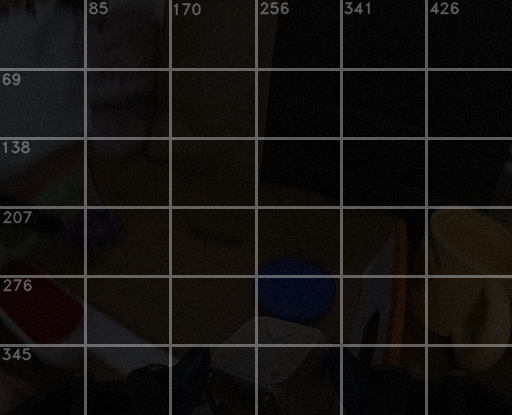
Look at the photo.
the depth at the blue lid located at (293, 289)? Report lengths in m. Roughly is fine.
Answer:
0.26
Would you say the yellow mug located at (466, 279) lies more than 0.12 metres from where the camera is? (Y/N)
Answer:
Y.
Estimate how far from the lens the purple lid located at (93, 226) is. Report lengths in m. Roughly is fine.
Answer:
0.31
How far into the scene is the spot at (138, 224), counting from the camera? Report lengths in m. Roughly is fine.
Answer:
0.35
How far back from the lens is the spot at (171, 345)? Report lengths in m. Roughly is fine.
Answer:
0.23
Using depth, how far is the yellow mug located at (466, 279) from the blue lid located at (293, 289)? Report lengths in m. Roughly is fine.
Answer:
0.13
